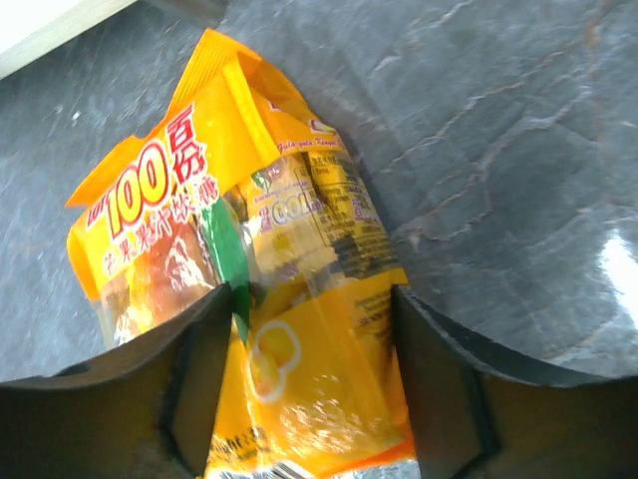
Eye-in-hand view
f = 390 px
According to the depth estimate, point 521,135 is 5.8 inches from the camera.
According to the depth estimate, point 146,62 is 9.9 inches from the camera.
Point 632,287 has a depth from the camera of 5.2 inches.
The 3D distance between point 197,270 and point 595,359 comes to 5.8 inches.
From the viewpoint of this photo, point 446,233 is 6.4 inches away.
